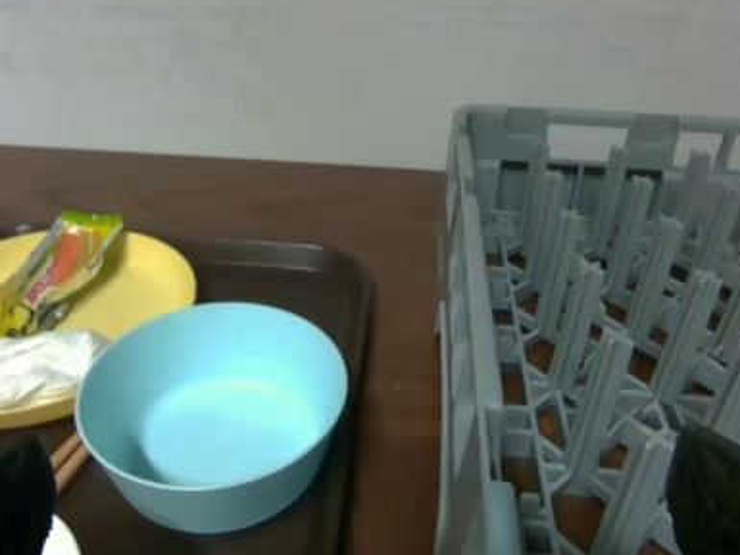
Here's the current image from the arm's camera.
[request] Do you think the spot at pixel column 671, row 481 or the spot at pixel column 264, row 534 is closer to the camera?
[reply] From the camera's viewpoint, the closer of the spot at pixel column 671, row 481 and the spot at pixel column 264, row 534 is the spot at pixel column 671, row 481.
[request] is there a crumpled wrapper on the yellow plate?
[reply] yes, there is
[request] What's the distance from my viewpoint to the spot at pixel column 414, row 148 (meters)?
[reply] The camera depth at the spot at pixel column 414, row 148 is 0.59m.
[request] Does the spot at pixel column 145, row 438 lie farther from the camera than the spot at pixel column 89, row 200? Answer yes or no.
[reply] no
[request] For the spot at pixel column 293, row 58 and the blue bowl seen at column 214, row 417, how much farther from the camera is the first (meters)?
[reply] The extra depth of the spot at pixel column 293, row 58 over the blue bowl seen at column 214, row 417 is 0.23m.
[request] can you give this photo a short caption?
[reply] a tray of used dishes sits beside a plastic rack on a dark wooden table.
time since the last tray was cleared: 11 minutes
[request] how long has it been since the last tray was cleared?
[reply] it's been 11 minutes since the last tray was cleared.
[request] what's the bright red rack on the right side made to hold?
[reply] the rack on the right is grey, not red, and its upright pegs look like they're for holding dishes.
